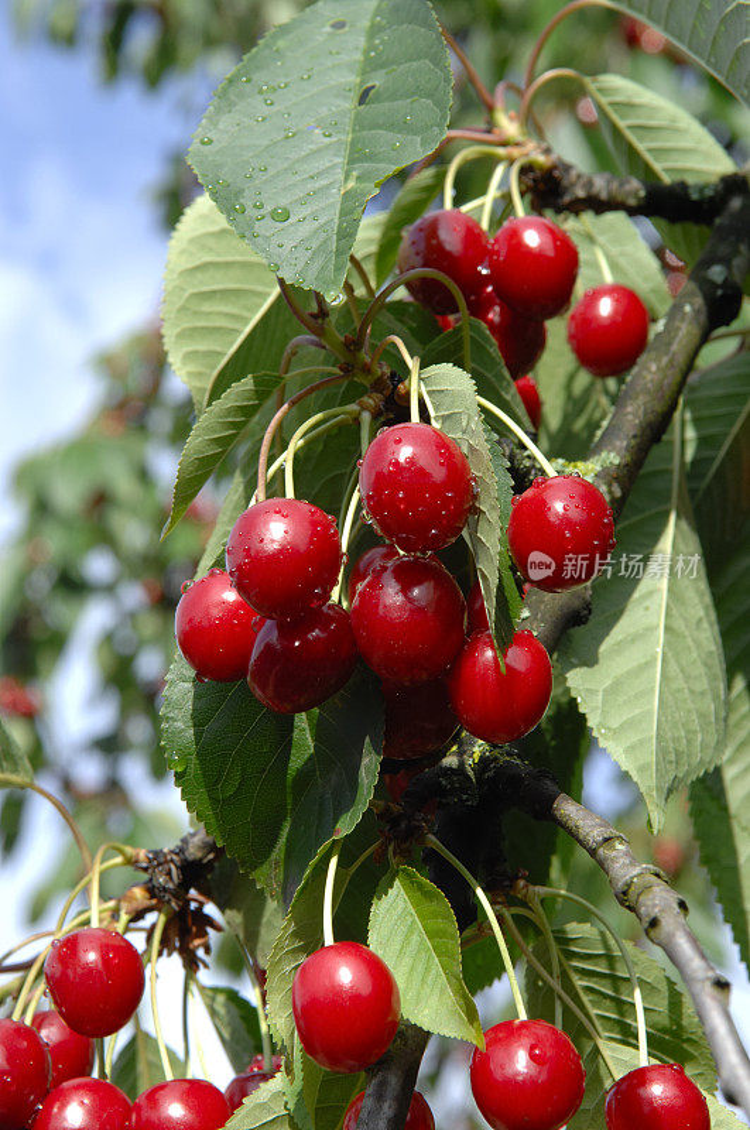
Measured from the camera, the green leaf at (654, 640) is 36.0cm away.
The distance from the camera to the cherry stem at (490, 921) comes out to 29.4cm.
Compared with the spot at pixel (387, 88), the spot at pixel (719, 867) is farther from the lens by 7.4cm.
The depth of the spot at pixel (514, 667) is 28.4cm.
